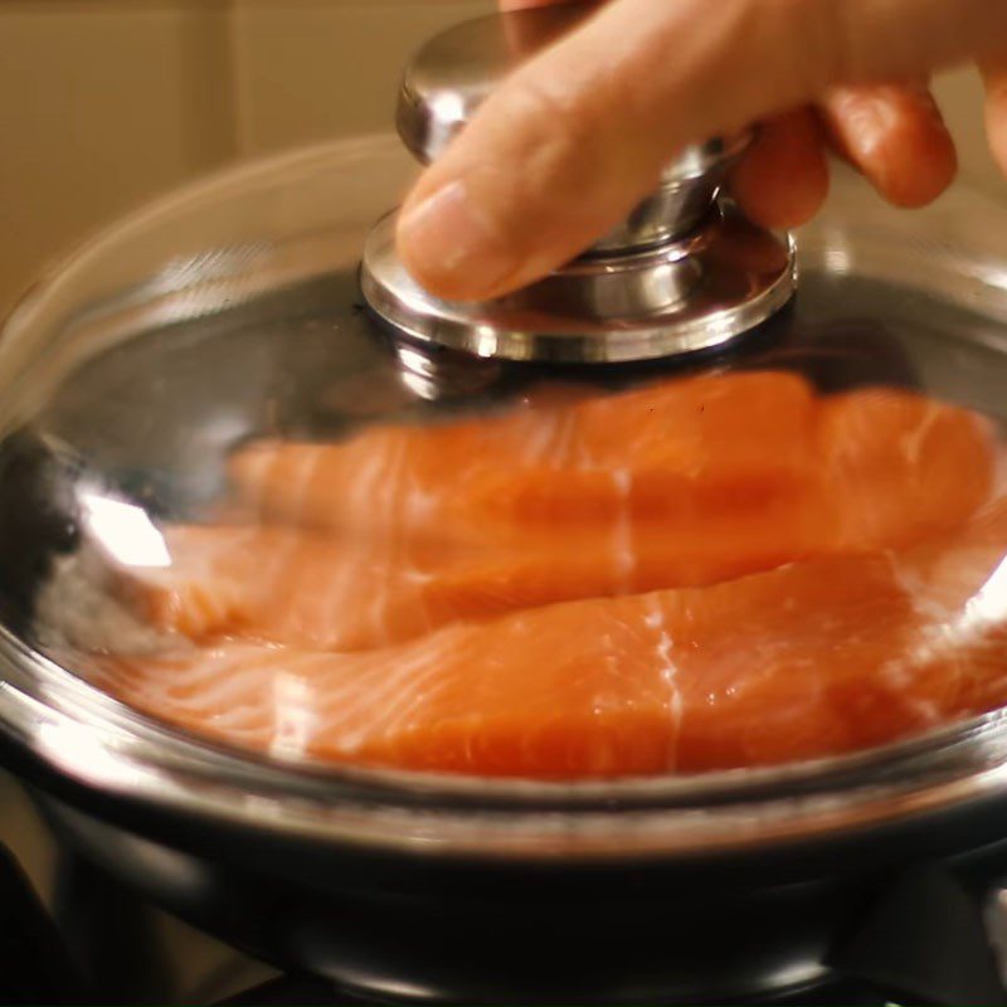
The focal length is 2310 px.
true length of the raw salmon fillet @ [563, 506] ... 150 mm
camera depth of the raw salmon fillet @ [563, 506] ... 390 mm
